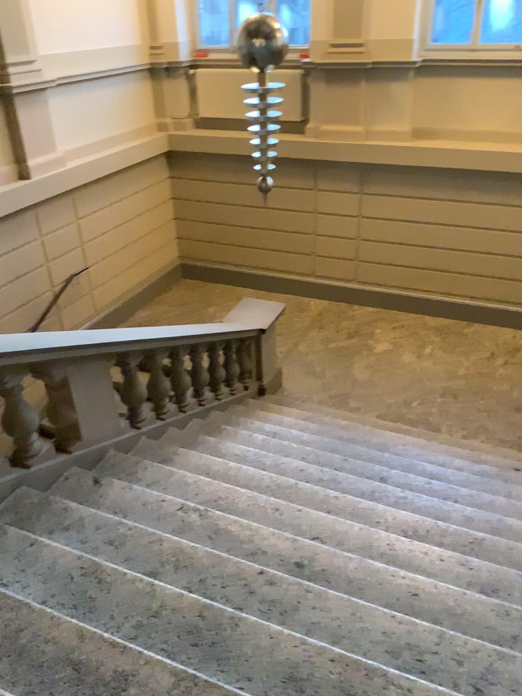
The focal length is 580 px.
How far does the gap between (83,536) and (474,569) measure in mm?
1866

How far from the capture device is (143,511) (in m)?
2.97

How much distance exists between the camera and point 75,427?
342cm

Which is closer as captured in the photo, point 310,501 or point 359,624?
point 359,624

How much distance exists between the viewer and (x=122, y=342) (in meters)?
3.50

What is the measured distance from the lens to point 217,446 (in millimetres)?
4150

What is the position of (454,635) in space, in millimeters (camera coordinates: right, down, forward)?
(758, 1121, 2276)

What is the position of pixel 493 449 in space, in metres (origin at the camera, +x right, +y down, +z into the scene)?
(1.95, 0.85, 4.88)

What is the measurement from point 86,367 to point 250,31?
9.88 ft

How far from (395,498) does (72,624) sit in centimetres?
222

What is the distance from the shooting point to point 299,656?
6.63 ft

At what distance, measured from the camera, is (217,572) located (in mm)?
2494

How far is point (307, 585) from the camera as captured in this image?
2.47 m

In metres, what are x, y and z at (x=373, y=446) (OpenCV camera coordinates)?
(0.90, 0.79, 4.66)

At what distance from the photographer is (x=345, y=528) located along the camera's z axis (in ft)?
10.1

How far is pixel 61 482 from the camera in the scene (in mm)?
3135

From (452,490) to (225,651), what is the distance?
233 centimetres

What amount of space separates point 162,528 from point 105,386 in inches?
44.5

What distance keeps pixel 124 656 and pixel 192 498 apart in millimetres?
1358
